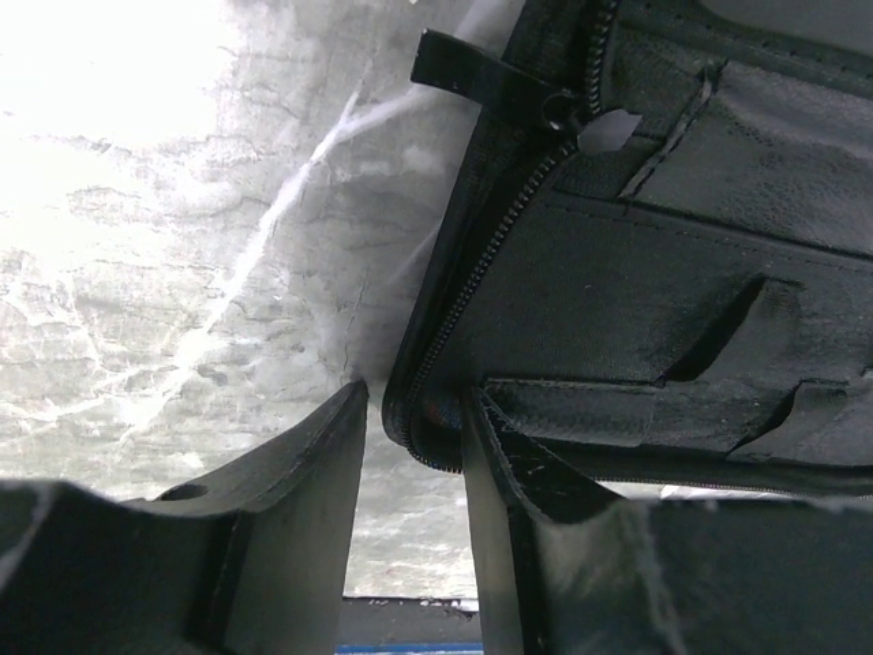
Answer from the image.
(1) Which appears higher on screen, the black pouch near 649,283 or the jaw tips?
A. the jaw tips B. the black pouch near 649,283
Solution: B
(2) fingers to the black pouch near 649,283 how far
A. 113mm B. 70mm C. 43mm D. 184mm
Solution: B
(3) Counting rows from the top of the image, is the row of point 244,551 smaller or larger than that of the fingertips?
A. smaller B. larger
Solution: B
